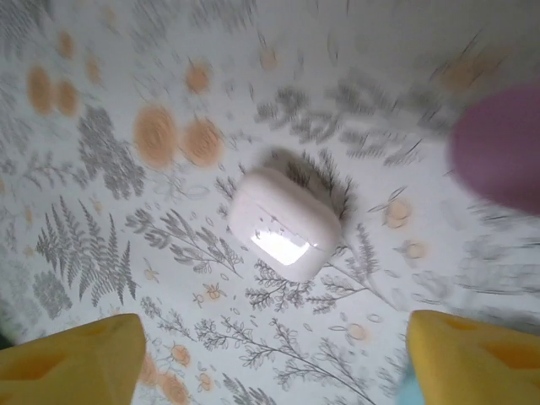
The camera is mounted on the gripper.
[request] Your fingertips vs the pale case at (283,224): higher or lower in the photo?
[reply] The fingertips are lower in the photo.
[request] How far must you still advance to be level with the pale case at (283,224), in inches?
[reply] 2.8 inches or so.
